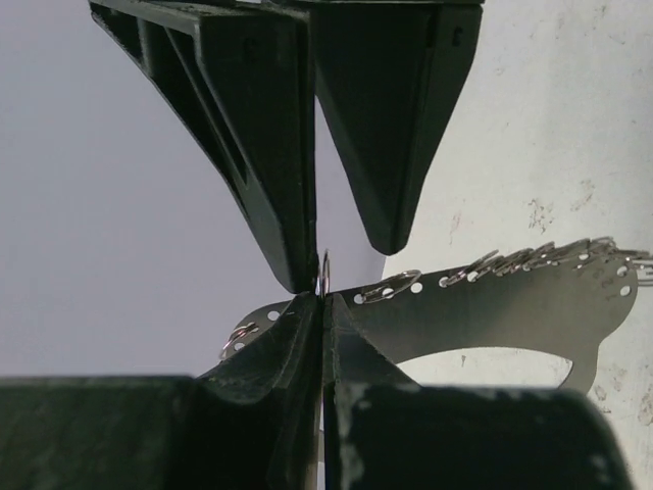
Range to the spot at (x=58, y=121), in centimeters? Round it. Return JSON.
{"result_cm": 60}

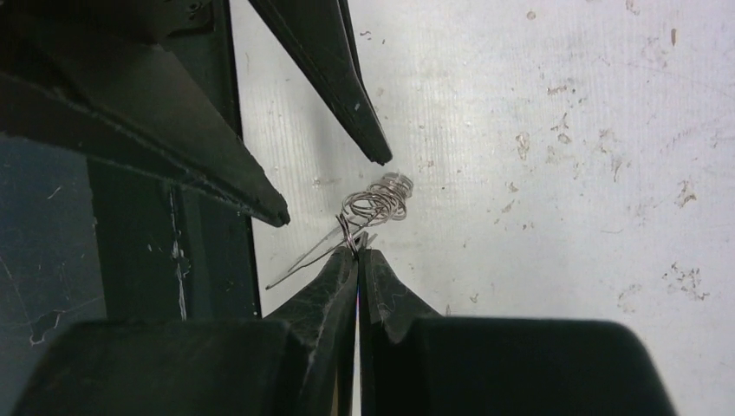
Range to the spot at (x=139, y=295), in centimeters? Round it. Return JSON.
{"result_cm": 33}

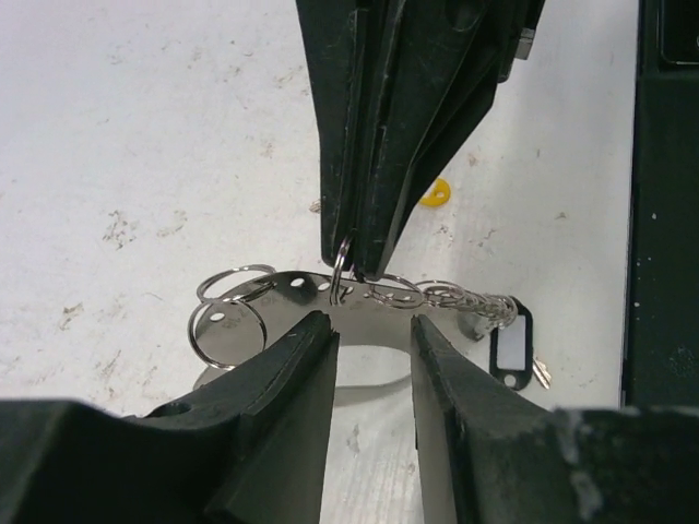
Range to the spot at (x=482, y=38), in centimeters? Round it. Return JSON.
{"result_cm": 13}

